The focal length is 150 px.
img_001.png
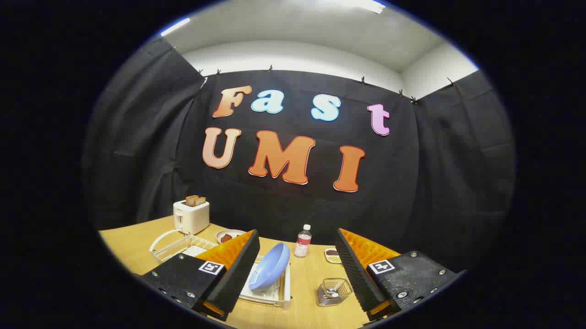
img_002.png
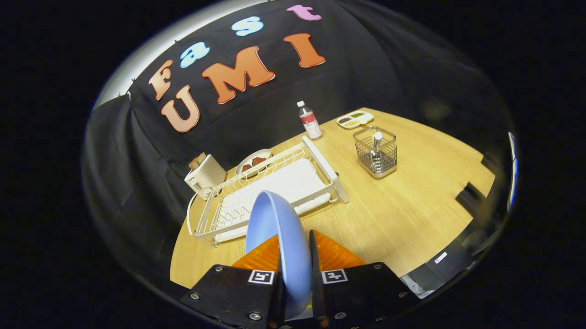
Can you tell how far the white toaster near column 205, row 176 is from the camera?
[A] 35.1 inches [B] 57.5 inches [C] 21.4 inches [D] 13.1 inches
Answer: C
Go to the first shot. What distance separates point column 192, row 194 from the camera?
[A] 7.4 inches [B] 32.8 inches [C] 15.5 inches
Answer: B
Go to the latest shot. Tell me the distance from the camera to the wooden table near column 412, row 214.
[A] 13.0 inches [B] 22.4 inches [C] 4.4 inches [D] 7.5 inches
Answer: D
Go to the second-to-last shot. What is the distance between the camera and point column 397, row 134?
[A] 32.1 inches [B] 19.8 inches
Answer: A
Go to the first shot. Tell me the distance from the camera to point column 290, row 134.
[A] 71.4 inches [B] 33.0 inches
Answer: B
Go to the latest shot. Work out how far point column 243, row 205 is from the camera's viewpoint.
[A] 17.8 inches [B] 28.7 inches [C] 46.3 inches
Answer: A
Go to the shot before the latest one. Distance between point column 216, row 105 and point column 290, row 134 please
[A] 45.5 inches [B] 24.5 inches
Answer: B
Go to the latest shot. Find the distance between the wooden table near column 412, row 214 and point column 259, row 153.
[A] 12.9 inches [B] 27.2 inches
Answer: B
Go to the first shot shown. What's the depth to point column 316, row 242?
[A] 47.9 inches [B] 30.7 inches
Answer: B
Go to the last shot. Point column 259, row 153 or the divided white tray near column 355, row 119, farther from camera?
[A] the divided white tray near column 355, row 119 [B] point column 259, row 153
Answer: B
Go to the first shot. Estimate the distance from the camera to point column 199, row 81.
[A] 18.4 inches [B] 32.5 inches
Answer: B
